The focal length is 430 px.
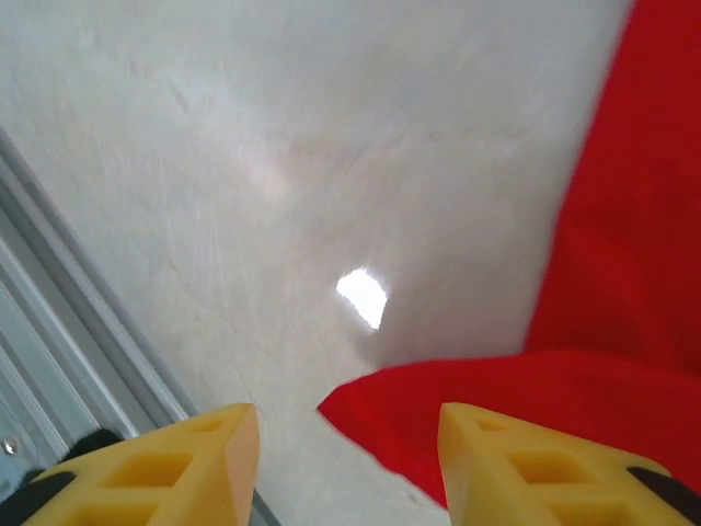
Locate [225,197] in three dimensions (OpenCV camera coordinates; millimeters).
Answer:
(-40, -23, 146)

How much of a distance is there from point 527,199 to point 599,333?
3.8cm

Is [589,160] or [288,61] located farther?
[288,61]

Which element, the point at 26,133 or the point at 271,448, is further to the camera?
the point at 26,133

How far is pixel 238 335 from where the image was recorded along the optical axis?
0.153 meters

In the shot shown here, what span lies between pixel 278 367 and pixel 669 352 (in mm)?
111

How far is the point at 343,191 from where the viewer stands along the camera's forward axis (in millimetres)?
129

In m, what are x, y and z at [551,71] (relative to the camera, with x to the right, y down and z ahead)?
(0.050, -0.046, 0.102)

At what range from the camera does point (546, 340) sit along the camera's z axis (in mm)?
112

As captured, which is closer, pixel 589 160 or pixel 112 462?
pixel 112 462

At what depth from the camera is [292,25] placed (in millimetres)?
127

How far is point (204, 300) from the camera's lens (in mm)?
157

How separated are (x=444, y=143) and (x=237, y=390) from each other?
11.1 cm

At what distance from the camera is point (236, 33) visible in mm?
135

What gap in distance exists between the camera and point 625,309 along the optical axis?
10.3 cm

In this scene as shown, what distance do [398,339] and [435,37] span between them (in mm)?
84

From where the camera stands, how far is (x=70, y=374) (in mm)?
197
